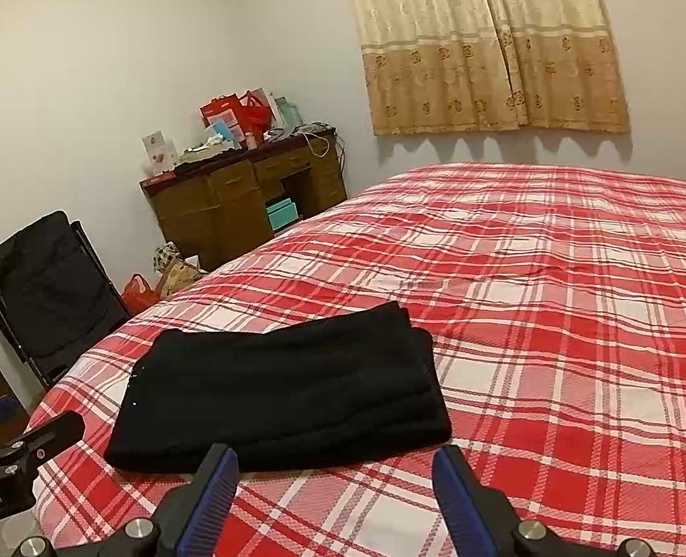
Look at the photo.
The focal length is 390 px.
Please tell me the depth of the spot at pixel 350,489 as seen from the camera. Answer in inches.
9.5 in.
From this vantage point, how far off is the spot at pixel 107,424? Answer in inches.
12.7 in.
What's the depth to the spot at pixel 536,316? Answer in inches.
15.2 in.
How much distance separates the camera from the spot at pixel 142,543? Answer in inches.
2.3 in.
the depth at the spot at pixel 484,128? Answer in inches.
79.4 in.
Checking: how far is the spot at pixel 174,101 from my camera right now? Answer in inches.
84.7 in.
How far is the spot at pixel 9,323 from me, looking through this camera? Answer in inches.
50.0 in.
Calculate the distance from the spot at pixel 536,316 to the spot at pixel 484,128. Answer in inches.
77.2 in.
